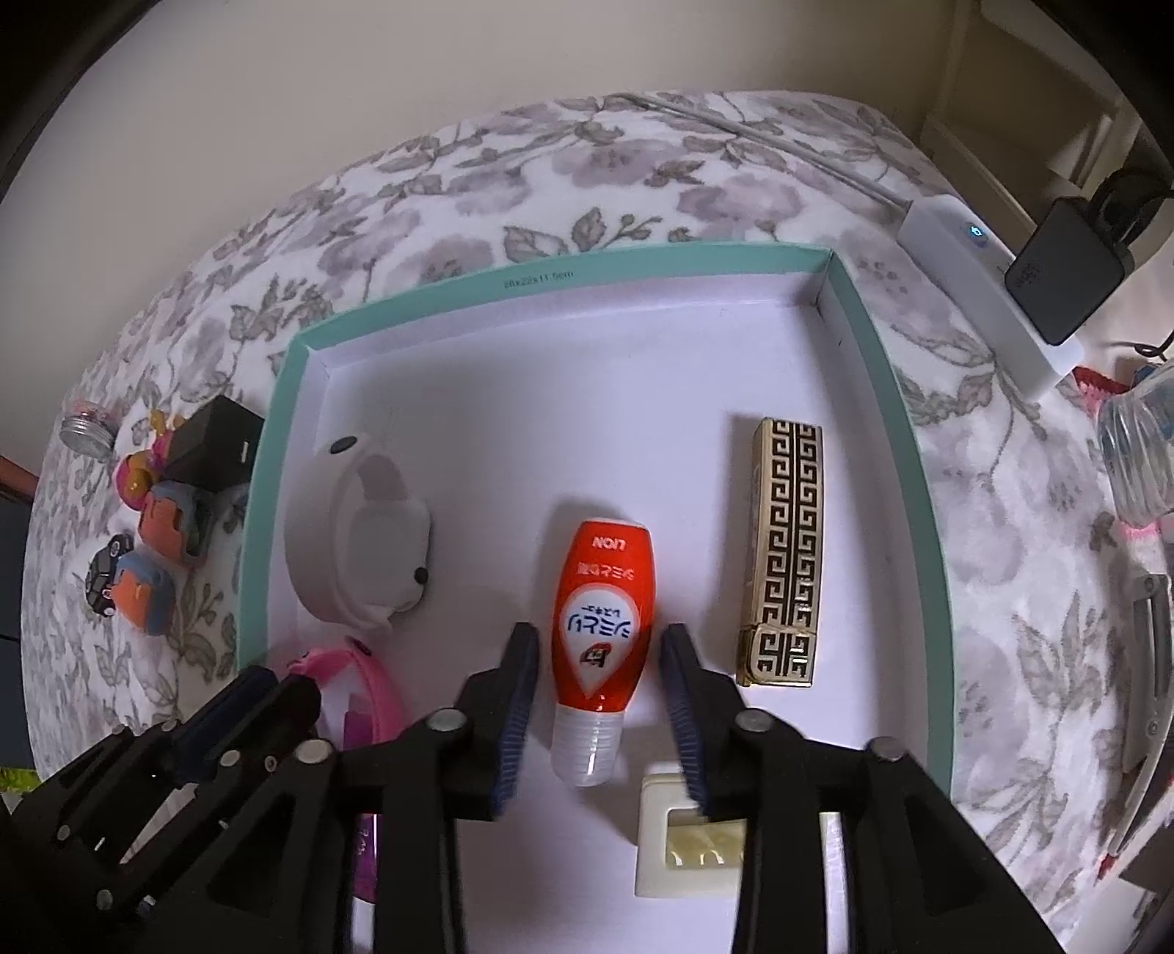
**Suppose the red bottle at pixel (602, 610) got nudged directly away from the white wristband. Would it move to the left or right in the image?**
Right

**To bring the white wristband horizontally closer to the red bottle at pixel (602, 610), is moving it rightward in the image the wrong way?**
No

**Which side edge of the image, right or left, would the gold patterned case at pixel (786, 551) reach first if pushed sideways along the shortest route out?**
Right

